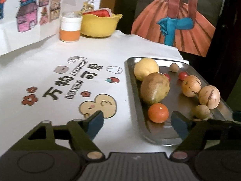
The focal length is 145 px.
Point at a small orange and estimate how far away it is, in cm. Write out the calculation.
Location: (158, 112)
Opposite edges: (158, 103), (158, 123)
Size in the image = 123 - 103 = 20 px
True size ~ 3.2 cm
Depth = focal length * true size / size in the image = 145 * 3.2 / 20 = 23.2 cm
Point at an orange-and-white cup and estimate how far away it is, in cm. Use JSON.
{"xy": [70, 27], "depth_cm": 44.8}
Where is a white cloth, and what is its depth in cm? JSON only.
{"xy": [38, 64], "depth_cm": 30.1}
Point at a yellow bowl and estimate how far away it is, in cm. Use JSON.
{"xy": [101, 25], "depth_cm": 52.8}
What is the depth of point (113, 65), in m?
0.378
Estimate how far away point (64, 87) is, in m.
0.252
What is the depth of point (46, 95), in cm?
21.9
